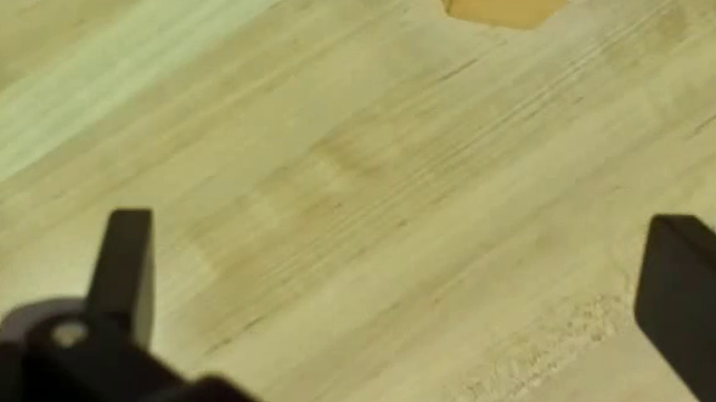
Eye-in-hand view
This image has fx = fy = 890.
> What's the depth to pixel (12, 43)? Measure in centimeters.
27.1
> Range to pixel (67, 33)? Measure in centimeters.
27.6
> Pixel (512, 109) — depth? Measure in centimeters.
34.9
> Estimate the true distance between pixel (67, 33) and pixel (426, 258). Measure in centimeters.
16.4
> Find the depth of pixel (450, 164). Measure in centimeters.
34.8
> Tell me by how much pixel (426, 258) is farther from the camera than pixel (9, 1). Measure in centimeters.
9.3
> What distance is pixel (319, 243) from the camera at? Measure in centimeters.
33.9
